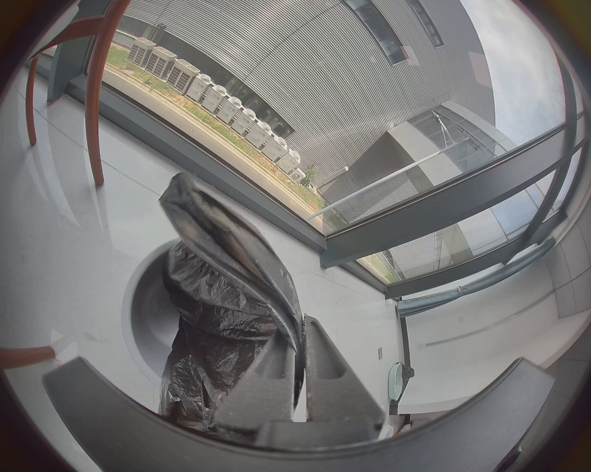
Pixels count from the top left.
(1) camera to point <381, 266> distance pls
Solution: About 128.8 centimetres.
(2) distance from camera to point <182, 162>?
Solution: About 42.6 centimetres.
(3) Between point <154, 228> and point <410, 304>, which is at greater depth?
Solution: Point <410, 304>.
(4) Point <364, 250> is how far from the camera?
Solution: About 72.9 centimetres.
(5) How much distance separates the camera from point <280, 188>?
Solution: About 63.3 centimetres.
